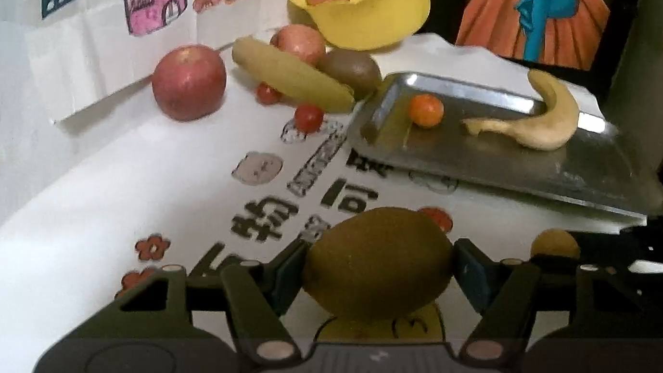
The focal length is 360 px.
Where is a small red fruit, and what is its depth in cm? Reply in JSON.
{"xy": [309, 118], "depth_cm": 28.5}
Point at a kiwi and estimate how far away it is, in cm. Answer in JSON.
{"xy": [351, 68], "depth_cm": 32.9}
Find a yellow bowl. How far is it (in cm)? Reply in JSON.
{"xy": [389, 5], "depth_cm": 41.4}
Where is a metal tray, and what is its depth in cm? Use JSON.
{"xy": [597, 170], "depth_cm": 30.6}
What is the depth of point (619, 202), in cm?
25.9
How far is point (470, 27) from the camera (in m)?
0.892
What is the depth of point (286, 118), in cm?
30.9
